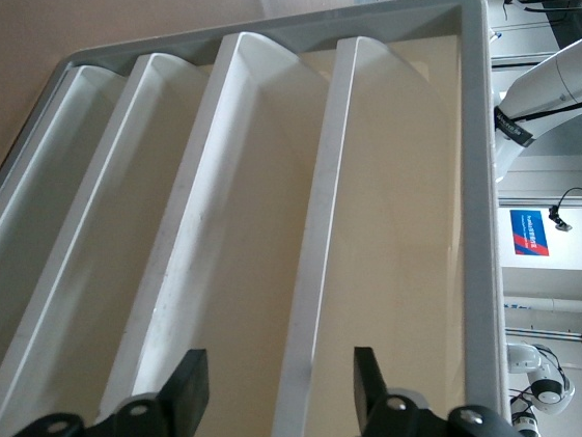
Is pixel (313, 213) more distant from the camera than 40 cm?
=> no
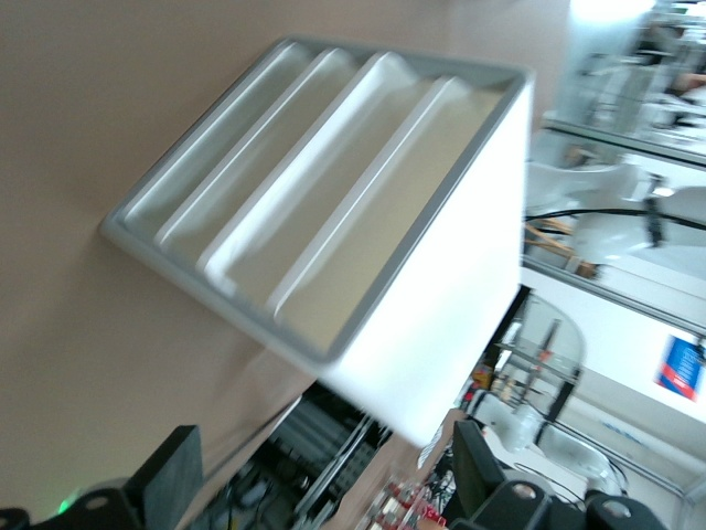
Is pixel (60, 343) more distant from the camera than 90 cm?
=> no
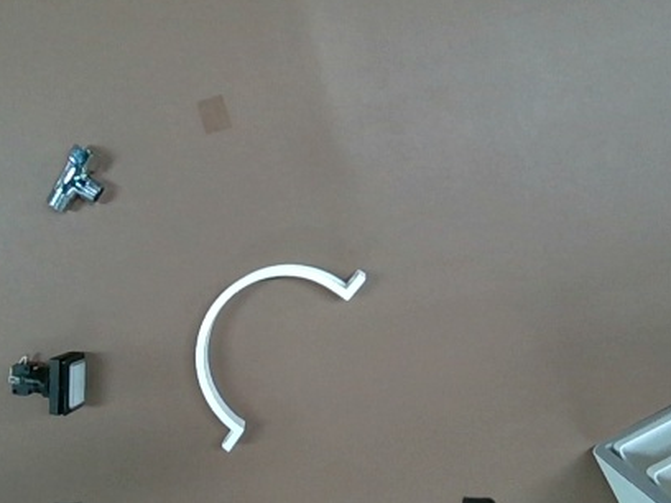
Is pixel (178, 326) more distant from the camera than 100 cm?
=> no
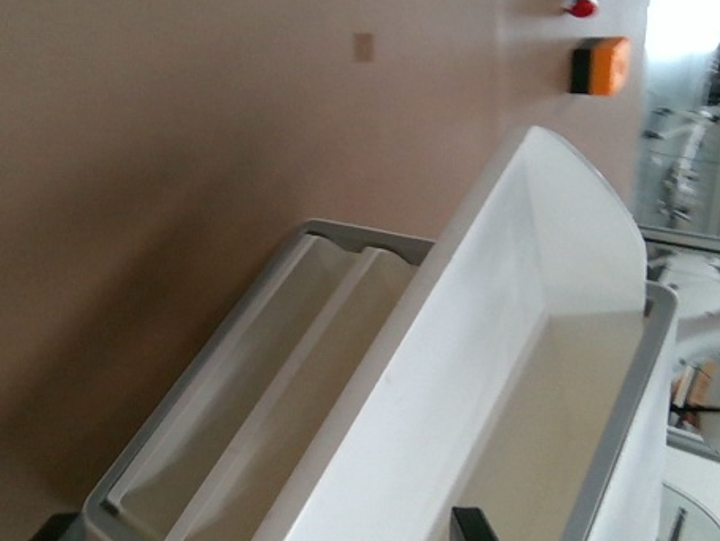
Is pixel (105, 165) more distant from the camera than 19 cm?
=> yes
